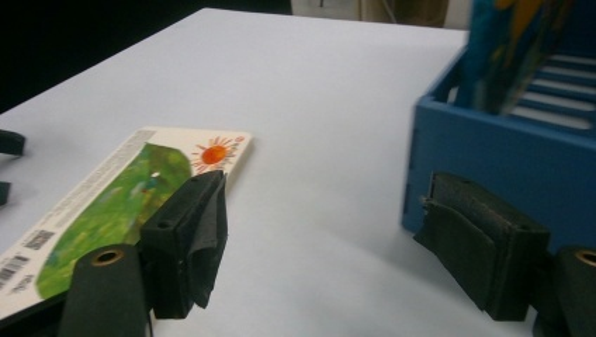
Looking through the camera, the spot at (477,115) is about 11 centimeters away.
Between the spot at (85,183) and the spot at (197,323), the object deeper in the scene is the spot at (85,183).
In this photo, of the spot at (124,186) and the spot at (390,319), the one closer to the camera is the spot at (390,319).
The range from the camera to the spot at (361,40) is 37 centimeters.
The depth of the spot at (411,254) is 17 centimeters.
